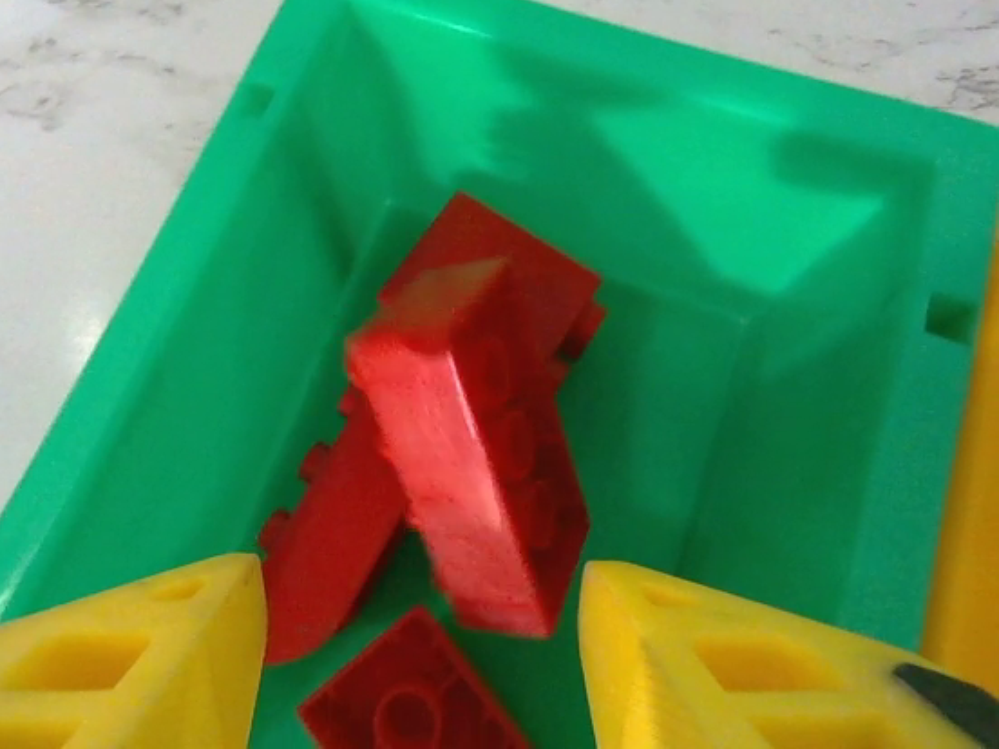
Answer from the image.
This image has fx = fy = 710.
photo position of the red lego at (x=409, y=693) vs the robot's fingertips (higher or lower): lower
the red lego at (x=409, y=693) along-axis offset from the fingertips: 24 mm
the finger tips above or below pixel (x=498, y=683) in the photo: above
